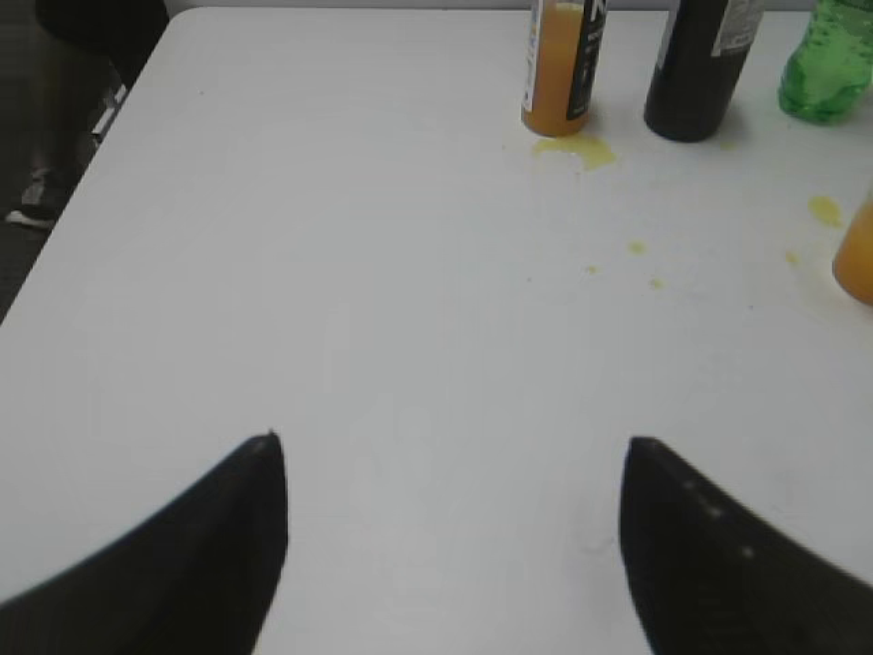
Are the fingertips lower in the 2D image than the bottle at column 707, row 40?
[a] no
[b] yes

b

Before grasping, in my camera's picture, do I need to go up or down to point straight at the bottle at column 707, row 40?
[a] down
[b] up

b

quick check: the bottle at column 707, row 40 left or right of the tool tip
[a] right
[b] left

a

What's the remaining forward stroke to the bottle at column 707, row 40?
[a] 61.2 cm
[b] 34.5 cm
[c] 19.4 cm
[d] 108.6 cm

b

